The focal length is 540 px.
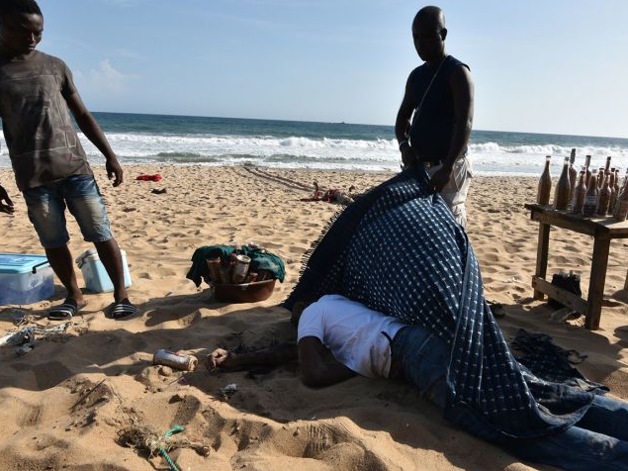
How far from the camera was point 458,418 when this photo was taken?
6.86 ft

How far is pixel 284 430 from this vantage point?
216cm

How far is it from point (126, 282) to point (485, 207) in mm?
6344

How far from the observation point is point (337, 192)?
957 cm

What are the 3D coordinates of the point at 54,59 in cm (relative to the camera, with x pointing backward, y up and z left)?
(-362, 108, 159)

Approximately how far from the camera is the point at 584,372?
273 cm

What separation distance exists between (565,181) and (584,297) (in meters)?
1.04

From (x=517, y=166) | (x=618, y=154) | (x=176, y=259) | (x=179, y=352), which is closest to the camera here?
(x=179, y=352)

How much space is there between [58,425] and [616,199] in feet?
12.0

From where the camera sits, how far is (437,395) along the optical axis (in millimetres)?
2200

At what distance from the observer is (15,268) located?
3.90 metres

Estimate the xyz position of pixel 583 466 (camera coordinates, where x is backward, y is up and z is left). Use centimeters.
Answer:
(-182, -83, -97)

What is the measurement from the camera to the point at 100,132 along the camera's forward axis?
3903mm

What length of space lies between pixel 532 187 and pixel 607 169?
33.0ft

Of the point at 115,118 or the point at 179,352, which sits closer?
the point at 179,352

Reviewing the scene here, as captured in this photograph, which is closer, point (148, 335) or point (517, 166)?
point (148, 335)

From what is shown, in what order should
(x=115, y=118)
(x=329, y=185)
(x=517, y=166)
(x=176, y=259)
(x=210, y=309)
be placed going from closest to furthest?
(x=210, y=309)
(x=176, y=259)
(x=329, y=185)
(x=517, y=166)
(x=115, y=118)

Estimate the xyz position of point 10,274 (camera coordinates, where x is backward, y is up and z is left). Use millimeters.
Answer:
(-3896, -271, 2031)

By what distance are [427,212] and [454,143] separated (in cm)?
88

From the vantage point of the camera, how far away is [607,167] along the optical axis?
149 inches

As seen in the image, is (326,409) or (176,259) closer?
(326,409)

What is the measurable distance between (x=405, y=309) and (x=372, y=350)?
28 centimetres

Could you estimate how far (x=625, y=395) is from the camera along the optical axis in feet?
8.36
